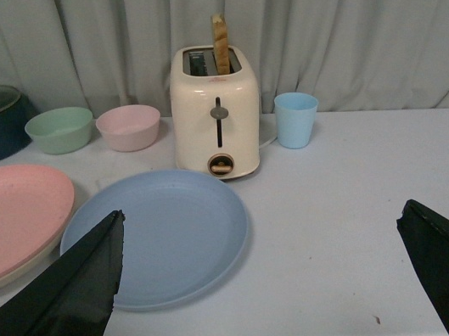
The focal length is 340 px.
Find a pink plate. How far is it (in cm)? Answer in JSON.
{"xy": [10, 212], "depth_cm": 47.9}
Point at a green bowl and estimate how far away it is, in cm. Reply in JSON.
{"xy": [55, 124], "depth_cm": 67.2}
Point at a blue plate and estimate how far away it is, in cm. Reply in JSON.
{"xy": [185, 221], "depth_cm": 45.7}
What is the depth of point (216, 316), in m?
0.346
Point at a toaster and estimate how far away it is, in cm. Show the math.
Pixel: (216, 115)
Edge pixels: (171, 112), (258, 112)
Apparent span = 258 - 171 = 87 px
Actual span ≈ 12.7 cm
Distance = focal length × actual span / apparent span = 340 × 12.7 / 87 = 49.6 cm
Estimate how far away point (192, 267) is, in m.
0.393
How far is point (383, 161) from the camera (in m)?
0.578
